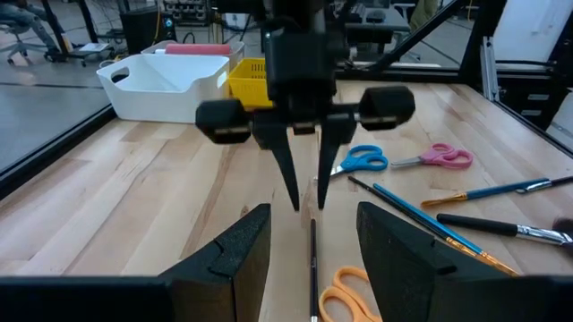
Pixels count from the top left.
**To get to the blue scissors near [371, 161], does the orange scissors near [338, 291] need to travel up or down in the frame?
A: up
B: down**
A

**Would the fingertips go beyond being level with the blue scissors near [371, 161] if the gripper moved 0.6 m the way it points?
A: Yes
B: No**
A

**Which horizontal side of the robot's hand does the blue scissors near [371, 161] occupy in the photo?
A: left
B: right**
B

**Is the orange scissors near [338, 291] located left of the jaws in this frame?
A: No
B: Yes**
A

